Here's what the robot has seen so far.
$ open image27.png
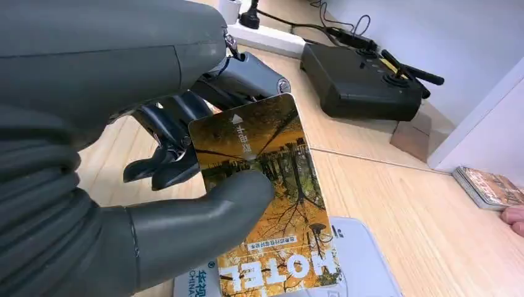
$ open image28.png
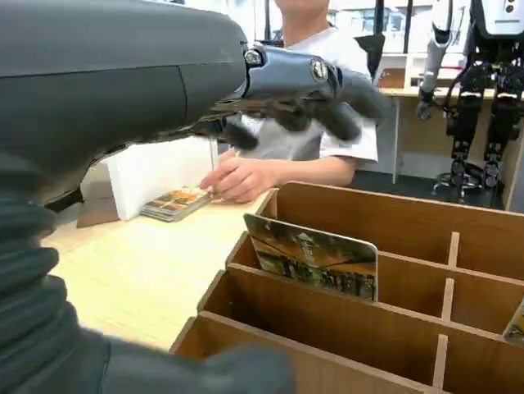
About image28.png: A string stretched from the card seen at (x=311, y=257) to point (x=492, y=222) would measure 8 centimetres.
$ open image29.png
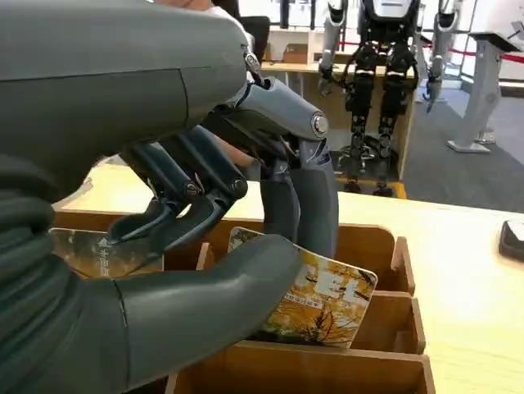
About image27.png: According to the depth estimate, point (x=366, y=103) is 33 centimetres from the camera.
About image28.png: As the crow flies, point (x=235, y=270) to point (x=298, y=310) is 3 centimetres.
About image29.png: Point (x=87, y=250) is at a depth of 16 centimetres.
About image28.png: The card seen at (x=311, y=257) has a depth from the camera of 13 centimetres.
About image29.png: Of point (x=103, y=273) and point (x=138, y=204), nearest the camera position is point (x=103, y=273).
